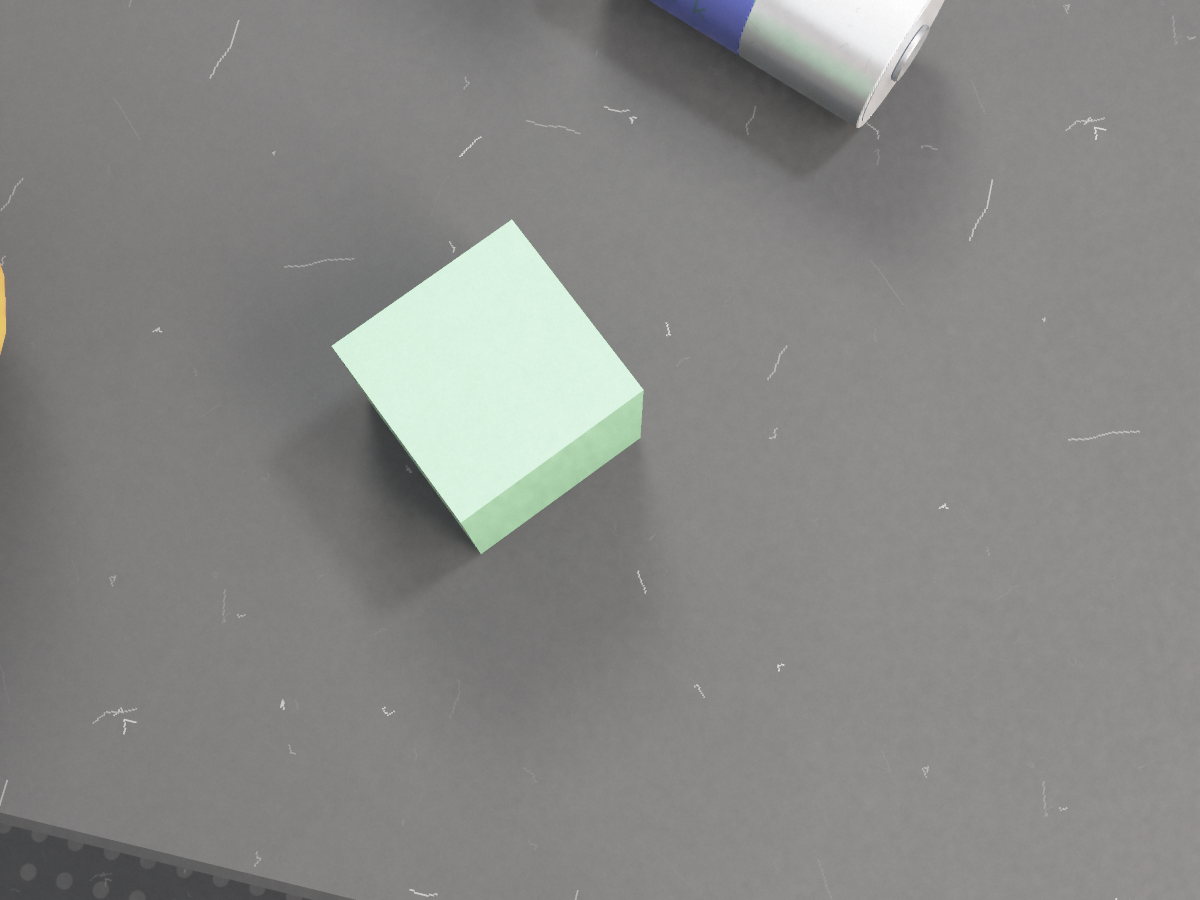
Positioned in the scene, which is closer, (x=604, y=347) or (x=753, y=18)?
(x=604, y=347)

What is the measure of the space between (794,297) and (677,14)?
0.190 ft

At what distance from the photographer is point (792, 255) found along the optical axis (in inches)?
11.46

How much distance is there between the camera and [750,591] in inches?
10.94

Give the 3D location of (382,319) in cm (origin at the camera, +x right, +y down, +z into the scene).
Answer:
(-3.6, -2.2, 25.1)

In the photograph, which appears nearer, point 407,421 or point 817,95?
point 407,421

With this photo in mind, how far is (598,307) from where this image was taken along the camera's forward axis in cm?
28.9

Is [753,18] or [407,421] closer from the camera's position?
[407,421]

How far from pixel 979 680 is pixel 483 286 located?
114 mm

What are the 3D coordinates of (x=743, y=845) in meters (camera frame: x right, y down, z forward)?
(0.025, 0.070, 0.269)

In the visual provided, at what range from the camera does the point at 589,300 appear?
0.950 ft

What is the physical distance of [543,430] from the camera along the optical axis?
9.71 inches

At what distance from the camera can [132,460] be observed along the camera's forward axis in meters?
0.28

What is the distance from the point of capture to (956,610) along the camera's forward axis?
27.7 centimetres

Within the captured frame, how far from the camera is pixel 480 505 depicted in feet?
0.80

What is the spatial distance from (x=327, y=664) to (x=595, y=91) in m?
0.12

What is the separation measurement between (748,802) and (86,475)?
0.14m
